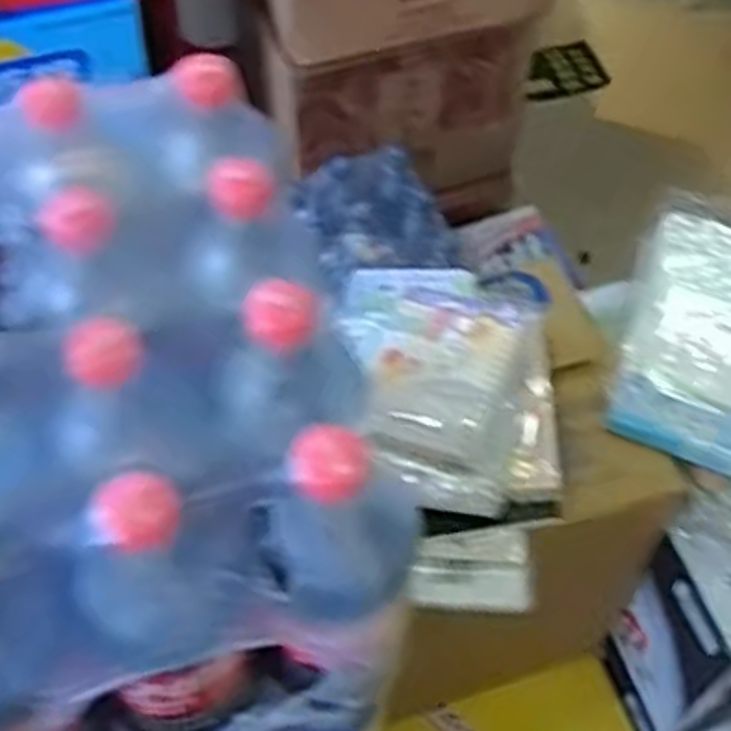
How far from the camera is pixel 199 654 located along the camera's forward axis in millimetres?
479

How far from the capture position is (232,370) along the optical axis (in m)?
0.510

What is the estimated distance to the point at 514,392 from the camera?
0.815 metres

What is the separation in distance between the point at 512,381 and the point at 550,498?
95mm

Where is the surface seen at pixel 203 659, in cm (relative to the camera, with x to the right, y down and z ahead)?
(-6.9, 12.6, 48.2)

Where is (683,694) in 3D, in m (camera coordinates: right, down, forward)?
(0.296, 0.300, 0.996)

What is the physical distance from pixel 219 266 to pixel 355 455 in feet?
0.524

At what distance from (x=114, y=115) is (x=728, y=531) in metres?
0.609

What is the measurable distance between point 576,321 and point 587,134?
1.128 meters

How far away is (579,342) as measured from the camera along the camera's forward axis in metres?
0.897

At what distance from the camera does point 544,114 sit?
1.976 metres

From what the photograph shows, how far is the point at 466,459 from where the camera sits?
0.797 metres

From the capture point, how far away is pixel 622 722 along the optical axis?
41.92 inches

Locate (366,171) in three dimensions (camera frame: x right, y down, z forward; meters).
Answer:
(0.003, -0.215, 1.143)

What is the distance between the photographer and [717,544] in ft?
2.857

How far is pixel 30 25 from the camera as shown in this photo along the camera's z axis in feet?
3.098
